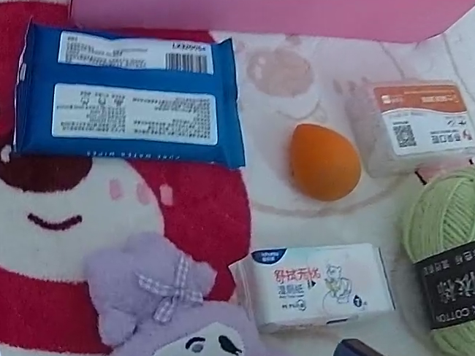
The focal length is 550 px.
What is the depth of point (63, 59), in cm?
29.3
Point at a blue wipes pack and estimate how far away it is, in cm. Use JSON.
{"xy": [126, 100], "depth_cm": 29.2}
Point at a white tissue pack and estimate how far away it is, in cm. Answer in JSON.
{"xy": [316, 285], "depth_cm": 28.4}
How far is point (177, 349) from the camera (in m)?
0.241
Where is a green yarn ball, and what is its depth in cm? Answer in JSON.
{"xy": [462, 256], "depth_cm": 27.0}
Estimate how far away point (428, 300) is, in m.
0.294
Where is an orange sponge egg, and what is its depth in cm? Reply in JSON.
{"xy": [324, 161], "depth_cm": 30.2}
